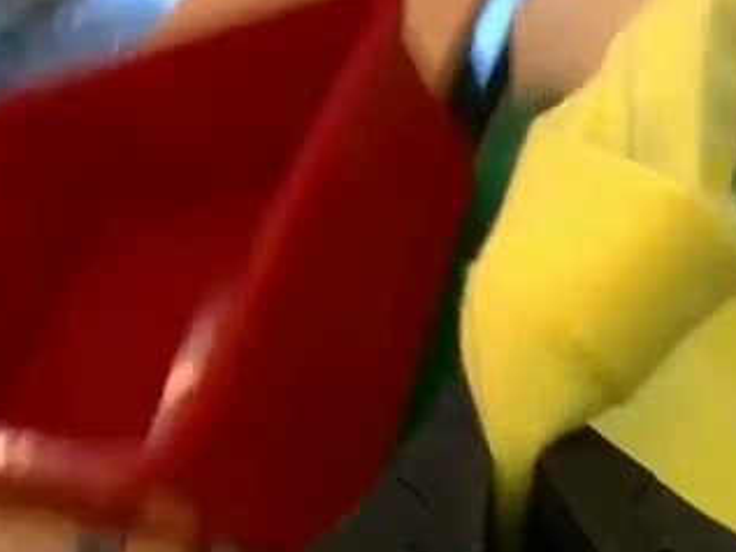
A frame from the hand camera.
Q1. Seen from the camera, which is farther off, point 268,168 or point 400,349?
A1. point 268,168

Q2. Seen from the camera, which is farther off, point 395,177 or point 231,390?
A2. point 395,177

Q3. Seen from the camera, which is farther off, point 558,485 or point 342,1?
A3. point 342,1

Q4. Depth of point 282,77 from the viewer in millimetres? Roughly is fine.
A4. 713 mm

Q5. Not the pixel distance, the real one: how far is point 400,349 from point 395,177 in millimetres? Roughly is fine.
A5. 135 mm

